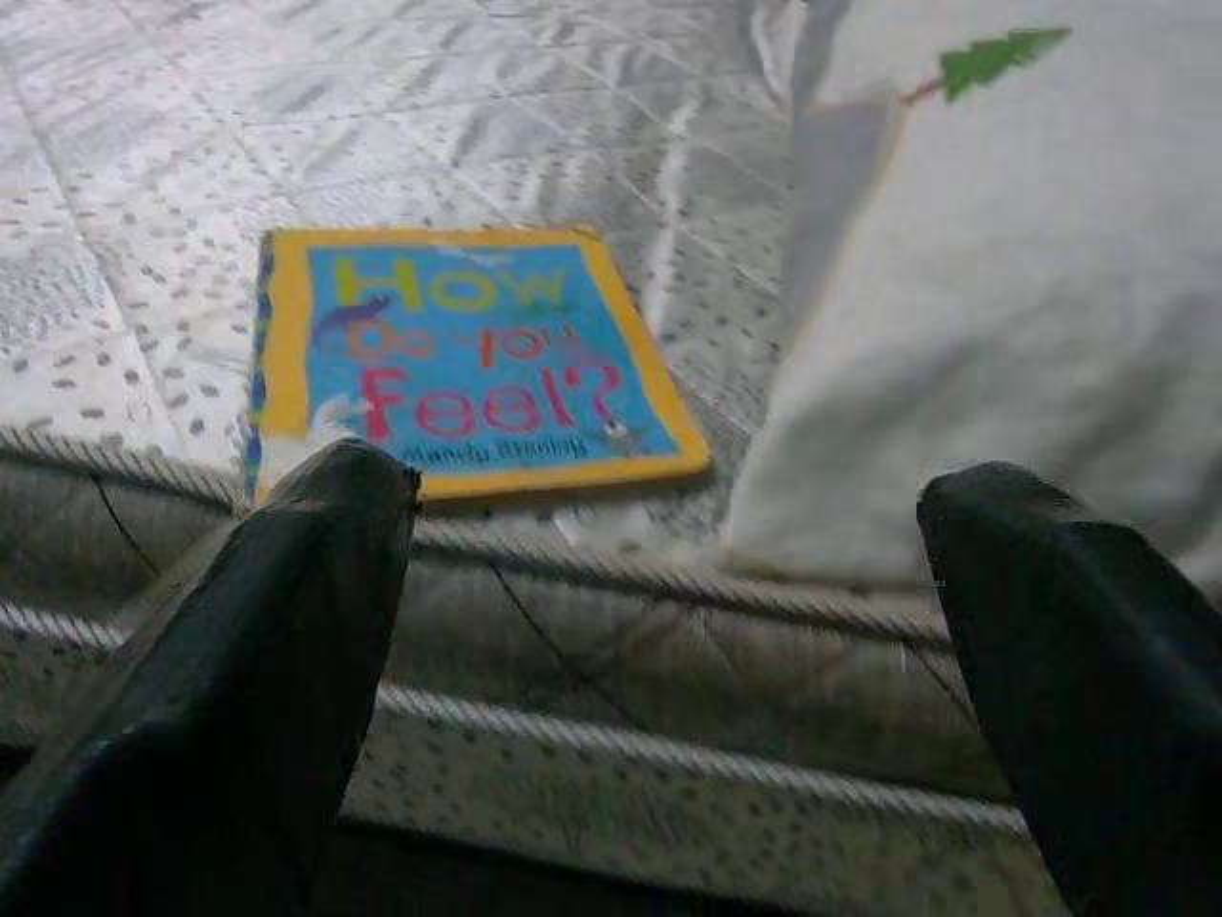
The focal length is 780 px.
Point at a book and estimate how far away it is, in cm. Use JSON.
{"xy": [470, 360], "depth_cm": 33.5}
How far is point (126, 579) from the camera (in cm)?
28.9
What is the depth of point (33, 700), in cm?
35.8
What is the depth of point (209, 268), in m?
0.379
